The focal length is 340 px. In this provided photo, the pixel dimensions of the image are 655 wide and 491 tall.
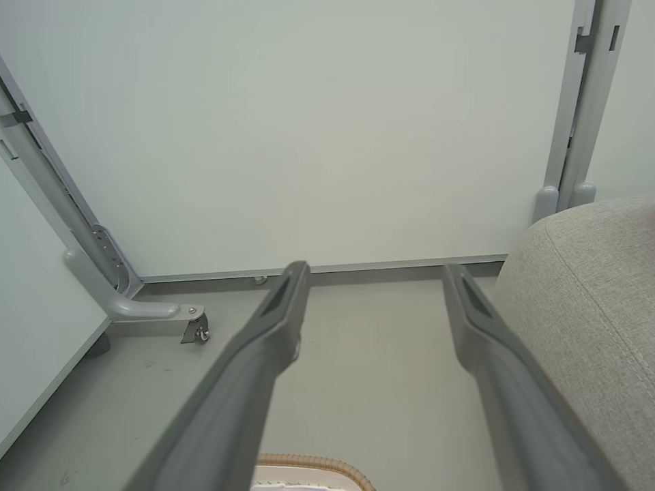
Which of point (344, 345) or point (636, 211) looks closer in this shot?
point (636, 211)

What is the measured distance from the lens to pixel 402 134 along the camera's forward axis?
0.589 metres

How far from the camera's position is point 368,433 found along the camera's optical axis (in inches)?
20.84

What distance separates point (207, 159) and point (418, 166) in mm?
406

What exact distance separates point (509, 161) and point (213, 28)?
0.548 metres

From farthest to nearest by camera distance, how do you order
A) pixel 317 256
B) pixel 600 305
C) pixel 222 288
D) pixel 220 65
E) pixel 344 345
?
pixel 222 288 → pixel 317 256 → pixel 344 345 → pixel 220 65 → pixel 600 305

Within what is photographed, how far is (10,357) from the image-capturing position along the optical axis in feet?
1.888

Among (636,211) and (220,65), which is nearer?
(636,211)

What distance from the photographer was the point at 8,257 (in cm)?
58.4

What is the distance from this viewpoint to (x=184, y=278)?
2.874 feet

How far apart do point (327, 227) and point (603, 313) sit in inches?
21.11

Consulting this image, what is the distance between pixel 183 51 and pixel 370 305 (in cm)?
59.8

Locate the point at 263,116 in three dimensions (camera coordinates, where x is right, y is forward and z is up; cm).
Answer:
(-11.2, 61.0, 22.9)

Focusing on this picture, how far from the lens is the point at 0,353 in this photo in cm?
56.3

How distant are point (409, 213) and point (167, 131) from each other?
1.600ft

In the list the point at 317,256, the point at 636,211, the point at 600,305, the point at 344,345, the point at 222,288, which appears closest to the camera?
the point at 600,305

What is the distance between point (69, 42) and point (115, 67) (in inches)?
3.09

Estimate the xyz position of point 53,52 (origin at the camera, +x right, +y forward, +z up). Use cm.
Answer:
(-46.6, 59.2, 33.0)

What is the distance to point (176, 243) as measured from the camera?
809mm

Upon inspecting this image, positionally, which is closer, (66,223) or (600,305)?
(600,305)

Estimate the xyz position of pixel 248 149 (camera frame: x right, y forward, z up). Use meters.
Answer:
(-0.148, 0.650, 0.182)

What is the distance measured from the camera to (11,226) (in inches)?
23.32

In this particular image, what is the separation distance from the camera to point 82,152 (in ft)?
2.304
